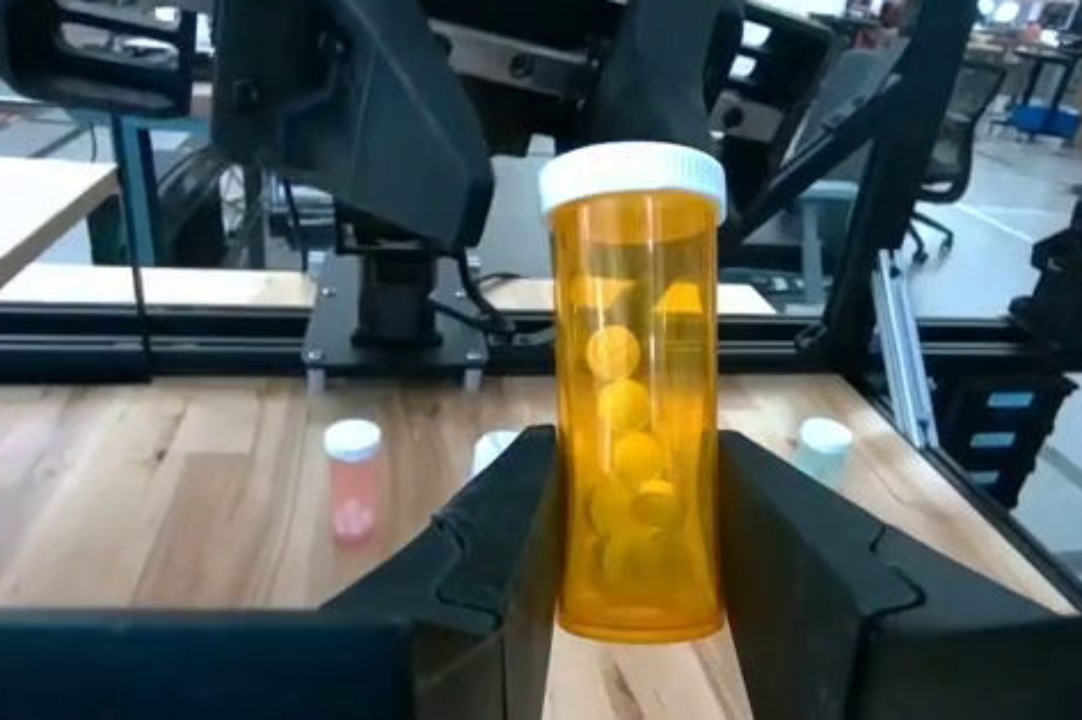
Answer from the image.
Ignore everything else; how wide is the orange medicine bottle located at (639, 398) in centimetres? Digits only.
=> 2.1
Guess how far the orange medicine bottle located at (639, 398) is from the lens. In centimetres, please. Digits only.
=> 9.4
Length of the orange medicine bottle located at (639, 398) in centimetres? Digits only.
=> 5.6
